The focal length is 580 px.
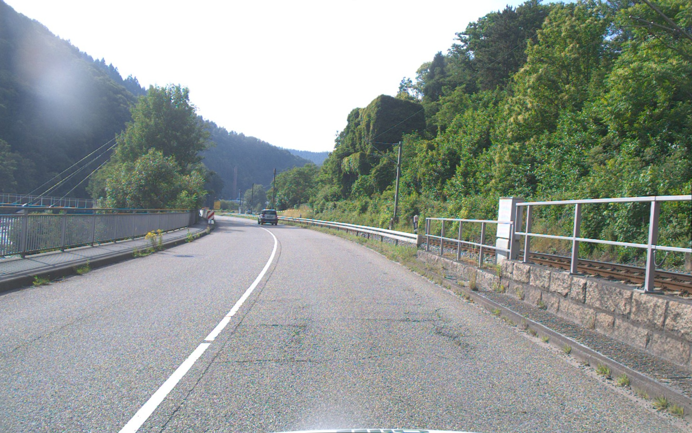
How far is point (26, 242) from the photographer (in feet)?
47.4

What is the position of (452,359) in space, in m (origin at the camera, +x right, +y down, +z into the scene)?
(1.09, 1.50, 6.26)

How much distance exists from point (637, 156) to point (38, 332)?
24943 mm

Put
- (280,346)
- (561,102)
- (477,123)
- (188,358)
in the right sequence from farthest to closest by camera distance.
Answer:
1. (477,123)
2. (561,102)
3. (280,346)
4. (188,358)

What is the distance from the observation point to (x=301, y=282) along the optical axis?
521 inches

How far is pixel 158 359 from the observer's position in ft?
19.9

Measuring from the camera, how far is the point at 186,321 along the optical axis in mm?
8213

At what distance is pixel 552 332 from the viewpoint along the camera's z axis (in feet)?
24.0

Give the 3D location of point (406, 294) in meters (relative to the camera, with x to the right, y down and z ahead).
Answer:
(1.06, 1.52, 11.40)

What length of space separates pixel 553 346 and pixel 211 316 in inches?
190

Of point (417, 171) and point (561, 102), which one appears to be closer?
point (561, 102)

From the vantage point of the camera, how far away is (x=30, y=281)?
1138 centimetres

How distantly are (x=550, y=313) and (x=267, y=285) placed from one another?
6157 millimetres

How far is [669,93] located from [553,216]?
724 cm

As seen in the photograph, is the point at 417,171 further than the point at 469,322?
Yes

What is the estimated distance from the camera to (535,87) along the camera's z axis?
3661 cm

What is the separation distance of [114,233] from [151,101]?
1958 inches

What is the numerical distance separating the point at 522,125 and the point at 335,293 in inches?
1105

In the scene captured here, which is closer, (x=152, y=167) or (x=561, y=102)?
(x=561, y=102)

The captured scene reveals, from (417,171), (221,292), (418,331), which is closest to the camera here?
(418,331)

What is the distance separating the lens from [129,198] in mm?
43779

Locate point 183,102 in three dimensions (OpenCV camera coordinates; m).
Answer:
(-19.85, -12.47, 68.95)

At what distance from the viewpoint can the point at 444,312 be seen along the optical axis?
924cm
